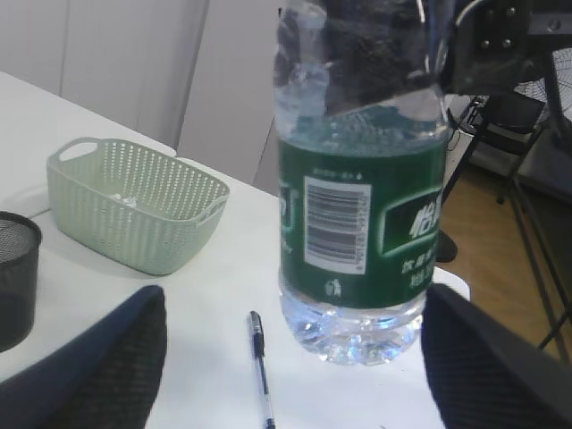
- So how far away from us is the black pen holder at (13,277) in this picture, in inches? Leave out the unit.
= 14.5
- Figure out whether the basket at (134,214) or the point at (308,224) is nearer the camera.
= point at (308,224)
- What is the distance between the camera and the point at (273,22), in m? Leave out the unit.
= 1.684
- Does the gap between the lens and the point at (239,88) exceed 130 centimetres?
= yes
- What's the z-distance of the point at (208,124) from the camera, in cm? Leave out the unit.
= 192.9
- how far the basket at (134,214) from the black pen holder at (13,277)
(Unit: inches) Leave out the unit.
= 5.7
